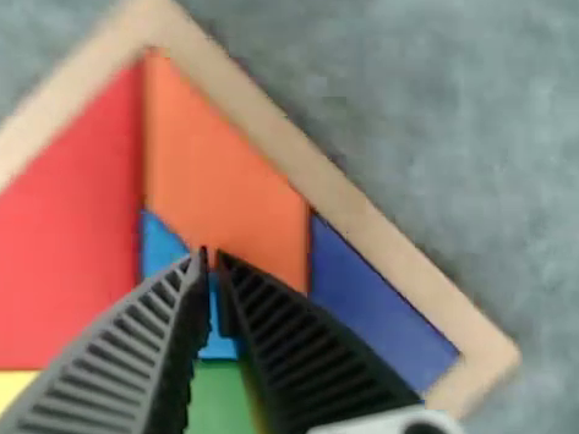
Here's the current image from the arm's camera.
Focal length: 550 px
[INFO] estimated depth of the point at (x=553, y=413) (cm): 14.0
[INFO] the point at (x=100, y=223) observed depth (cm): 12.2
[INFO] the point at (x=398, y=308) depth (cm): 12.7
[INFO] which farther the point at (x=252, y=146) or the point at (x=10, y=429): point at (x=252, y=146)
[INFO] Distance (the point at (x=220, y=372), the point at (x=395, y=29)) (cm): 8.8
[INFO] depth at the point at (x=395, y=29) (cm): 12.7
[INFO] distance from camera to the point at (x=220, y=372) (cm): 12.6
